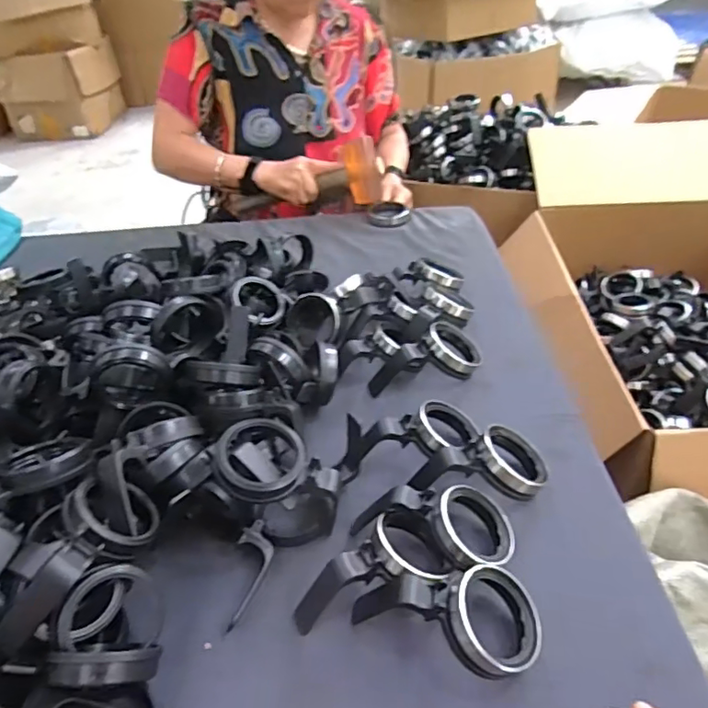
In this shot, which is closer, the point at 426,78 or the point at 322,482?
the point at 322,482

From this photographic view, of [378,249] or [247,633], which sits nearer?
[247,633]

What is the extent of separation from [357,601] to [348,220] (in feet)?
2.252

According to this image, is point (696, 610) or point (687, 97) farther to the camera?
point (687, 97)

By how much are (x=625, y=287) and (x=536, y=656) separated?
0.897 metres

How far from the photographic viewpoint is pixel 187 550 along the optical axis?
0.498 meters

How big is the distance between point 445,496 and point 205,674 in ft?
0.743

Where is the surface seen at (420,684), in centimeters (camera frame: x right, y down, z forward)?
(4.9, 24.3, 41.0)

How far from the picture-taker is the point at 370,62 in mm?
1128

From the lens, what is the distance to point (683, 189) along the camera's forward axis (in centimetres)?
116.8

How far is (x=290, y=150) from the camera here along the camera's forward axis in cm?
107.8

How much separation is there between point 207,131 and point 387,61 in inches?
15.67

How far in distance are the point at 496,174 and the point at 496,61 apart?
46.98 inches

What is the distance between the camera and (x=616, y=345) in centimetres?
103.0

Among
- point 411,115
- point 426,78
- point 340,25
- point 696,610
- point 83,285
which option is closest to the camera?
point 696,610

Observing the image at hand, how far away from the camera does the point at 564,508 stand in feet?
1.656

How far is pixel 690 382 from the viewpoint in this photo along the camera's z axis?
3.131ft

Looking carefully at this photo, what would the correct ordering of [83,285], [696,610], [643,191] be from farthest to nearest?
[643,191] → [83,285] → [696,610]

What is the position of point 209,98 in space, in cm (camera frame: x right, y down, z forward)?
(-27.0, -47.5, 103.7)

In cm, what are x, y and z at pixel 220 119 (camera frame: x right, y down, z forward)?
(-26.2, -45.8, 109.0)

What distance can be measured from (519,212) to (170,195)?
156.0 cm

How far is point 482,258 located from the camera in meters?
0.840

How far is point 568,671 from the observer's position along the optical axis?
40.3 cm
